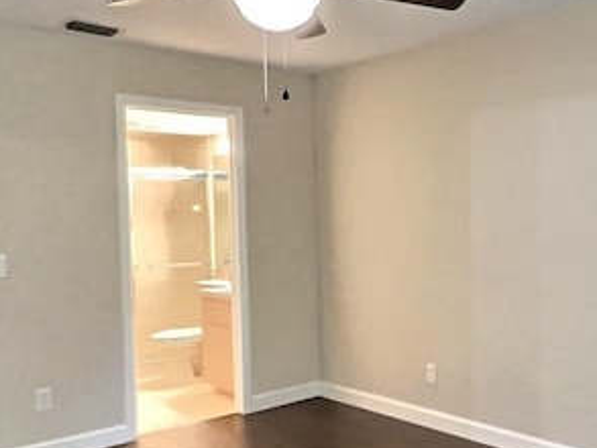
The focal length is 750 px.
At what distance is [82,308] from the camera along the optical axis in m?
4.54

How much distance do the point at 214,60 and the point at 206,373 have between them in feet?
8.10

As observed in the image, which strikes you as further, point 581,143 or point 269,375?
point 269,375

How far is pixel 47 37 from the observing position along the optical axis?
4427 mm

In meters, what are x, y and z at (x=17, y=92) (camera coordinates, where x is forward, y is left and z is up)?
(4.35, 1.45, 0.69)

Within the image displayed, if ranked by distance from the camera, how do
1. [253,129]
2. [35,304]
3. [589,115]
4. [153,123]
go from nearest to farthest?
[589,115] → [35,304] → [253,129] → [153,123]

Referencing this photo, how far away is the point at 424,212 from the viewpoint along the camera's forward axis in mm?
4560

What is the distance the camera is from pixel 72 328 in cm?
452

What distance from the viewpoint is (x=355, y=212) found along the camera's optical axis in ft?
16.8

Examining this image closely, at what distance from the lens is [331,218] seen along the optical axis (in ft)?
17.6

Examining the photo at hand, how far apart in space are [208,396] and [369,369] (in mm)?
1363

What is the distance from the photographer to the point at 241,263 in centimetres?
512

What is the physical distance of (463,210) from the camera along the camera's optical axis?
429 cm

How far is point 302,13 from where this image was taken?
7.92ft

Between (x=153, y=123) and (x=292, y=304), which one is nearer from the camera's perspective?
(x=292, y=304)

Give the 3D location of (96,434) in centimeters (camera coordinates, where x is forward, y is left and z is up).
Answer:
(458, 113, -122)

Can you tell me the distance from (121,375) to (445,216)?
212cm

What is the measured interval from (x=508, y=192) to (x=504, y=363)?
0.96m

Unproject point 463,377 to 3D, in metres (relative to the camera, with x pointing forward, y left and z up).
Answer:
(4.32, -0.97, -0.91)

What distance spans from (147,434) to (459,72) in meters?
2.89

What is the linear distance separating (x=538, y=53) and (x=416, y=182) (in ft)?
3.80

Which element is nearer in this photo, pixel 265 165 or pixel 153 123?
pixel 265 165

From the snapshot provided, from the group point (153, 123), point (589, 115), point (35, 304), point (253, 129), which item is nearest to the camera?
point (589, 115)
